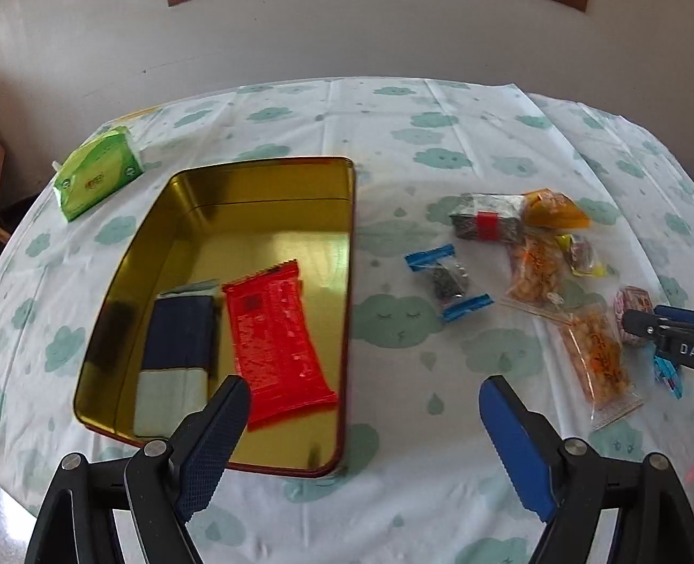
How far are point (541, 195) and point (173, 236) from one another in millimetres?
337

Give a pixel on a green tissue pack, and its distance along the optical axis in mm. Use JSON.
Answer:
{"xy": [97, 178], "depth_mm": 329}

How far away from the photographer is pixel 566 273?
24.6 cm

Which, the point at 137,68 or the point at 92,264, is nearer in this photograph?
the point at 92,264

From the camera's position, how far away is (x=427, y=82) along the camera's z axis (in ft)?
1.64

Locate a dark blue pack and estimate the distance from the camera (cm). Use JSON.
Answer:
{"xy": [178, 344], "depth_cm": 20.5}

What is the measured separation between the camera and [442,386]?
0.20 metres

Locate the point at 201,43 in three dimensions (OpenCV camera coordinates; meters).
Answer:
(-0.564, -0.898, 0.919)

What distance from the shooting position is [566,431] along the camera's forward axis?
6.69 inches

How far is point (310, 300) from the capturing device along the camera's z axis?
244 mm

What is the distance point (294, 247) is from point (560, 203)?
242 millimetres

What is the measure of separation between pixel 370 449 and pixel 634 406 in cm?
20.0

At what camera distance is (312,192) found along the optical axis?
11.76 inches

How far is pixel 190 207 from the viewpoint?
0.30m

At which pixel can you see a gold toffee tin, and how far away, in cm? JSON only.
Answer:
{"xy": [261, 194], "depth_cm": 30.0}

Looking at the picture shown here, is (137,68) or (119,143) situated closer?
(119,143)

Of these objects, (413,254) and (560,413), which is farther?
(413,254)

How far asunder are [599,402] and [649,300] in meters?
0.12

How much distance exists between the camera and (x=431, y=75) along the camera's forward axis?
1036mm

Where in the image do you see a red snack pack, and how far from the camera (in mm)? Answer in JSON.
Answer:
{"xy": [277, 339], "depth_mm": 209}

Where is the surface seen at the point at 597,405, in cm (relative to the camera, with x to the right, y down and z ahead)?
(17.3, 8.5, 16.9)
